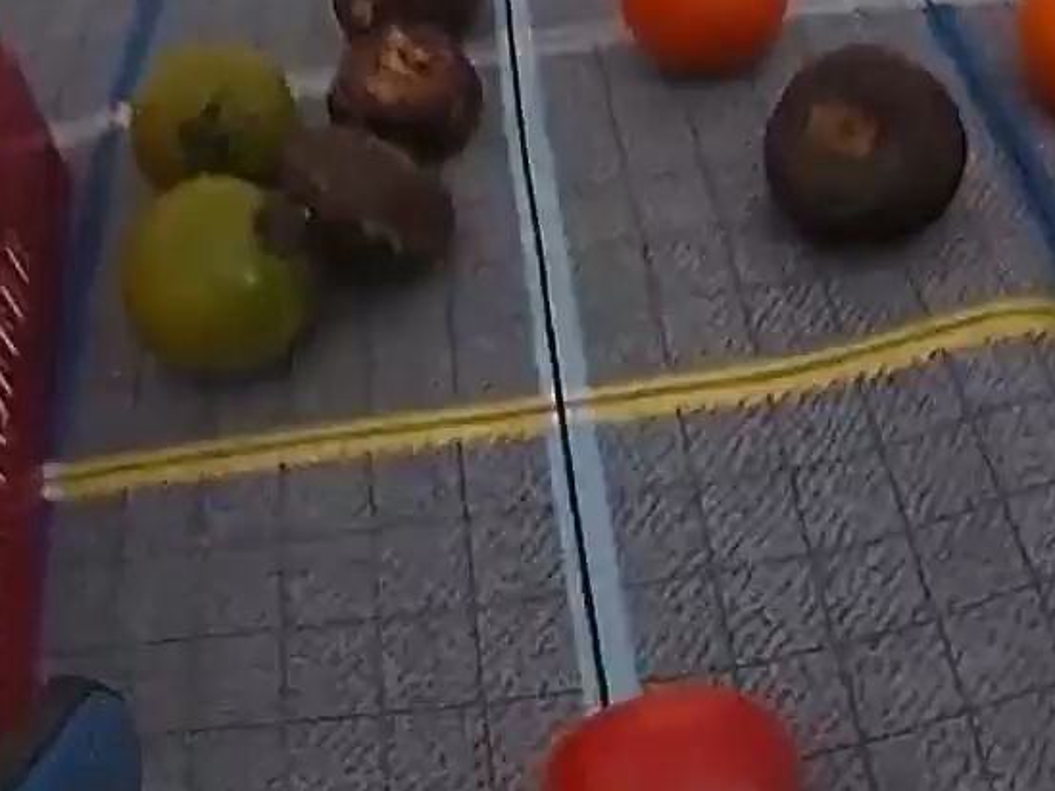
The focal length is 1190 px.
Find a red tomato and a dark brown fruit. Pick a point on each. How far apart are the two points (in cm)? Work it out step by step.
Red tomato: pixel (677, 788), depth ≈ 14.7 cm
Dark brown fruit: pixel (869, 146), depth ≈ 23.4 cm
Gap across the image ≈ 10.6 cm
Depth gap = 23.4 - 14.7 = 8.7 cm
Straight-line distance = sqrt(gap across the image^2 + depth gap^2) = sqrt(10.6^2 + 8.7^2) = 13.7 cm
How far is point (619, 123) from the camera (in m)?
0.292
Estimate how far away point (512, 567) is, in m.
0.206
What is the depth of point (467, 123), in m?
0.289
